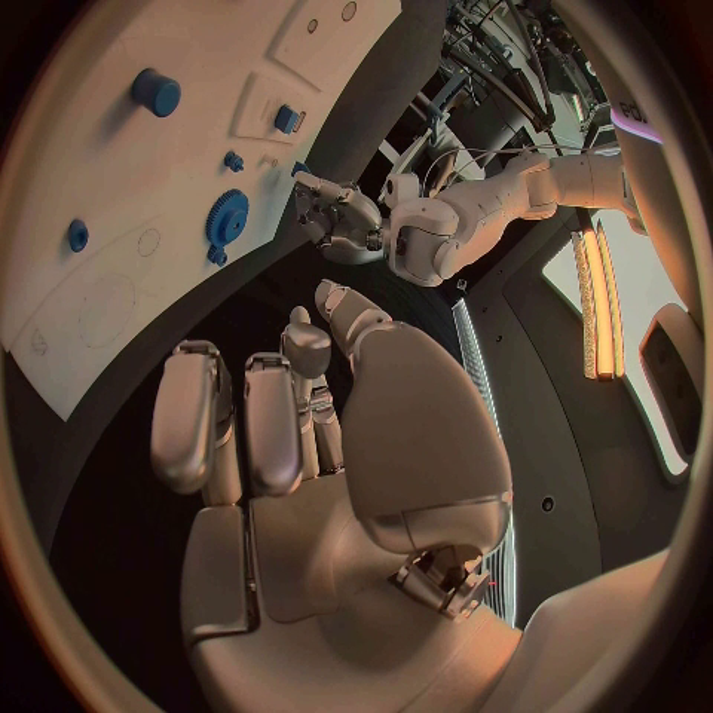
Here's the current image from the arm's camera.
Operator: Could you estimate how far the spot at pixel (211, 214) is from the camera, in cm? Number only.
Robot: 16.5
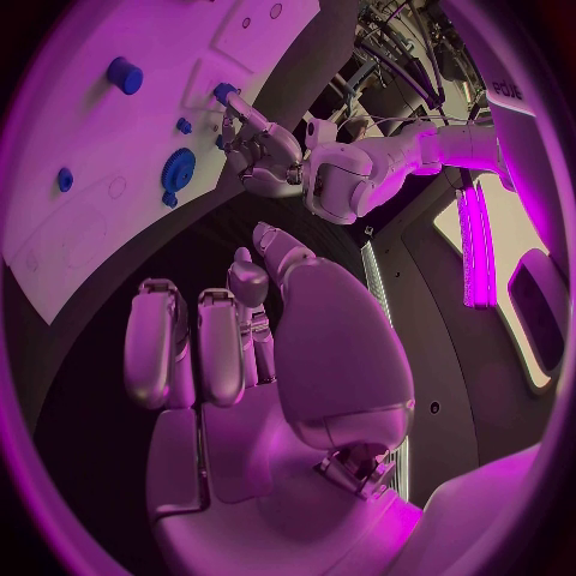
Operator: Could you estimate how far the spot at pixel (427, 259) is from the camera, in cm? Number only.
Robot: 155.0
